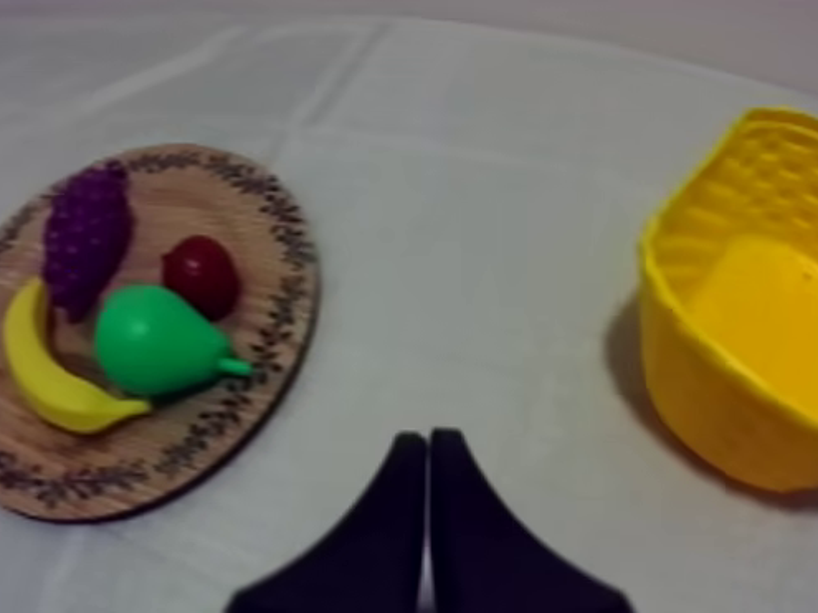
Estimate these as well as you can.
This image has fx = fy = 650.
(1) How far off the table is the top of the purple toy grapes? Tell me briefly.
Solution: It reaches 1.9 in.
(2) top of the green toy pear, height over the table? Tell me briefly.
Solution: Its top is 2.4 in up.
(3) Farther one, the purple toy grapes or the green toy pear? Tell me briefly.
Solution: The purple toy grapes is more distant.
